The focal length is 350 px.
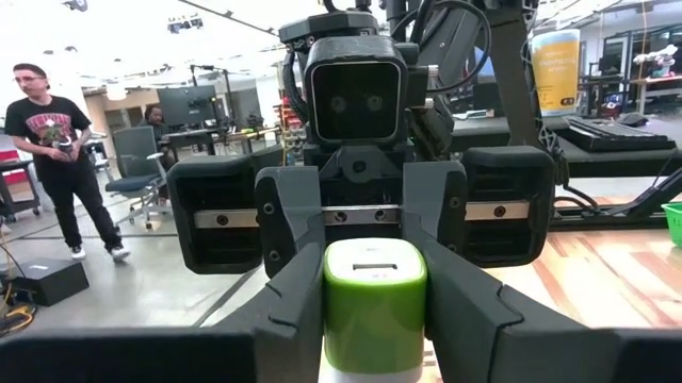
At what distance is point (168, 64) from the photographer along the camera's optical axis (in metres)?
4.54

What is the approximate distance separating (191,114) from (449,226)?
417.0 centimetres

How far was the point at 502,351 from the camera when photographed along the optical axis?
60 millimetres

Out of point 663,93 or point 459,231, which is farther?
point 663,93

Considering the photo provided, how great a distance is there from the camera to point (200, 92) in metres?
3.82

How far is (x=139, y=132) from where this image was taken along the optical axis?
3655 mm

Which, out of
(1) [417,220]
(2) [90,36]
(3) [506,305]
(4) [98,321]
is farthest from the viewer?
(2) [90,36]

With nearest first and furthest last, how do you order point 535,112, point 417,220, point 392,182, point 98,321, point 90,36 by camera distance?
1. point 417,220
2. point 392,182
3. point 535,112
4. point 98,321
5. point 90,36

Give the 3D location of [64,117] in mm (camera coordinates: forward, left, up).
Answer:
(2570, 2105, 582)

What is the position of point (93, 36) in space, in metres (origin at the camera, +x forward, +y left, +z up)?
(4.318, 3.173, 2.002)

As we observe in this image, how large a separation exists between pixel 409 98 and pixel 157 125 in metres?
4.24

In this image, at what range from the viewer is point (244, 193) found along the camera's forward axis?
0.518ft

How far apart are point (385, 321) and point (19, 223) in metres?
5.73

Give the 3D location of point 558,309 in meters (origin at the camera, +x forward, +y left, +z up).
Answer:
(0.379, -0.238, -0.127)

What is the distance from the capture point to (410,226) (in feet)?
0.46

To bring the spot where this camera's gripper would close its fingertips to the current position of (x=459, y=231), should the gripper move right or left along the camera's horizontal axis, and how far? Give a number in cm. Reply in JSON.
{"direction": "right", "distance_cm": 3.8}

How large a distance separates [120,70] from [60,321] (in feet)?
11.97

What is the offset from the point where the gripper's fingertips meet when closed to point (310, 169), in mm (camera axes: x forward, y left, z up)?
(37, 24, 30)

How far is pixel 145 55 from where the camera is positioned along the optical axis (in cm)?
448.2

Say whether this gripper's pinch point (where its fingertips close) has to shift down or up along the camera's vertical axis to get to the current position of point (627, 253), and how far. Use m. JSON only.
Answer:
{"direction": "down", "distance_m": 0.062}

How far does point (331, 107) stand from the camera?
164 mm

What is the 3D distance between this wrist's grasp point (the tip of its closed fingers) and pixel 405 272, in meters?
0.02

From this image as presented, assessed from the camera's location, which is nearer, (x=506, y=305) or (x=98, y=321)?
(x=506, y=305)

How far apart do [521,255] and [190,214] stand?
0.505ft

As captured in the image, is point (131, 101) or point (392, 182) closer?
point (392, 182)

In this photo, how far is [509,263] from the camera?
6.42 inches

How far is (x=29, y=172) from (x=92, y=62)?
167.3 centimetres
